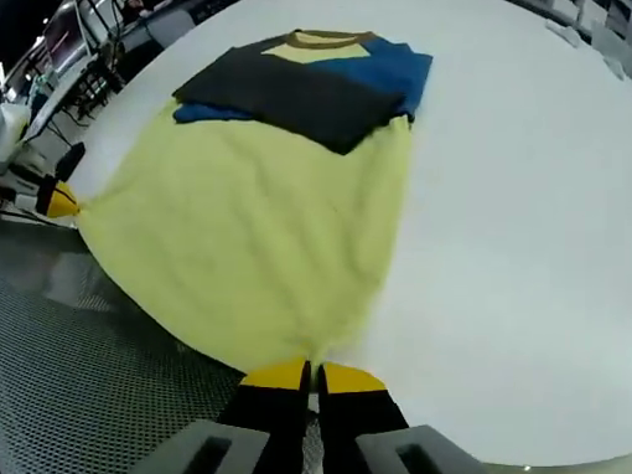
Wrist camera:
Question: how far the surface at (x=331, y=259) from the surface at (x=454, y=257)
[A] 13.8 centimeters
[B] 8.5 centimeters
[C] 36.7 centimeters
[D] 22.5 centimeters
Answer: [B]

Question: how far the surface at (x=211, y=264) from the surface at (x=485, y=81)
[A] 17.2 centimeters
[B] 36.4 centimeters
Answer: [B]

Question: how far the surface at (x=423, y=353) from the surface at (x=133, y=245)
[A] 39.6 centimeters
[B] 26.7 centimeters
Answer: [B]

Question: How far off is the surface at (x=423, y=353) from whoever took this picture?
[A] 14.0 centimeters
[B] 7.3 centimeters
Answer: [A]

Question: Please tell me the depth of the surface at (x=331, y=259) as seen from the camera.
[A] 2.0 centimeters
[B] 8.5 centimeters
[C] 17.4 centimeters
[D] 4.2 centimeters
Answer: [C]

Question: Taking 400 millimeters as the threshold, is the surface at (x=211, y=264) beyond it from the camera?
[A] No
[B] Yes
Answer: [A]

